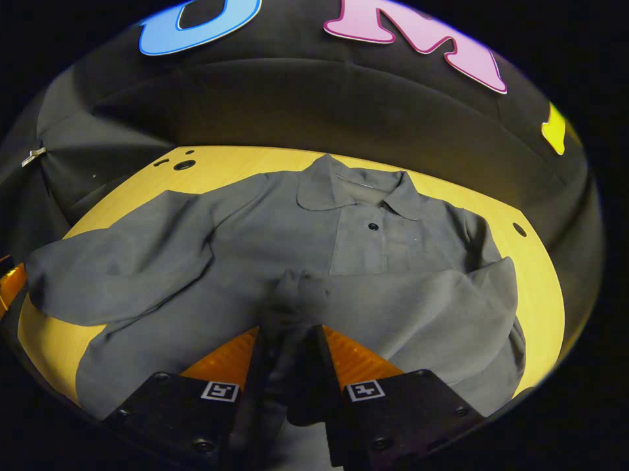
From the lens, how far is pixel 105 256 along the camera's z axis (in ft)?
0.499

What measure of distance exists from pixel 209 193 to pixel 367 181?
0.866ft

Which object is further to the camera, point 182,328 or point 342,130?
point 342,130

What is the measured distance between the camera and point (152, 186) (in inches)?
12.70

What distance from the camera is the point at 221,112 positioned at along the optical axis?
35.4 centimetres

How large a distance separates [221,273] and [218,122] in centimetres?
40.5

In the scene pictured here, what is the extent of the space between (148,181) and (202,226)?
0.271 meters

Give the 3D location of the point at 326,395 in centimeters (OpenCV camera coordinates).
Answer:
(0.8, 7.0, 5.9)

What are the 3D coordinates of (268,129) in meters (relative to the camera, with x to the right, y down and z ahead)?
(-0.096, -0.277, 0.415)

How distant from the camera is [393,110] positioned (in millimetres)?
324

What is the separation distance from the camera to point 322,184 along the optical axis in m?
0.335

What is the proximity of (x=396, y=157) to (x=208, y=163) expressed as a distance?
0.422 m

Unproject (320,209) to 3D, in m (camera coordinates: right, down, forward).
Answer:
(0.009, -0.042, 0.294)

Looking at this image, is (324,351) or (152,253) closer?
(324,351)

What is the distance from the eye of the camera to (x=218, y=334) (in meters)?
0.145

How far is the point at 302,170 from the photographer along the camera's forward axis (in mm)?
381

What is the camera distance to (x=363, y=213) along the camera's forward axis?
296 mm

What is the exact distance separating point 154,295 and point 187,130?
479 mm

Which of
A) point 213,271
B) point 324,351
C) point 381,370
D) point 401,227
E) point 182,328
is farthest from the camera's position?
point 401,227

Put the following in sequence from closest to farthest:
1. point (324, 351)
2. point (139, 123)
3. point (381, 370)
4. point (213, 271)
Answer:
1. point (381, 370)
2. point (324, 351)
3. point (213, 271)
4. point (139, 123)

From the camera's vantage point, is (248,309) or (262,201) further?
(262,201)

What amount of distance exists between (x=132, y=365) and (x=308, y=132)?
52.2 centimetres

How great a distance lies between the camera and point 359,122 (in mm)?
368
